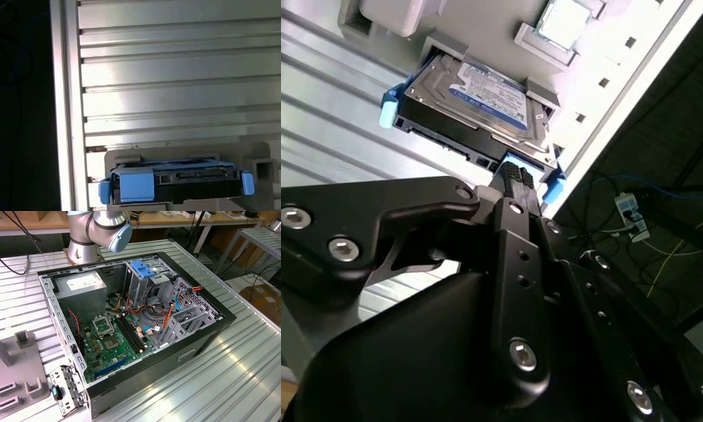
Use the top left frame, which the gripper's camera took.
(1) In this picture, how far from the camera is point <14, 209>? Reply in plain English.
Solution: Roughly 115.8 cm.
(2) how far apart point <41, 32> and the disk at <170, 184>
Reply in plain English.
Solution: I get 119.0 cm.
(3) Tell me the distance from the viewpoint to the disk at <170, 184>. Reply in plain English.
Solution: I'd estimate 21.5 cm.
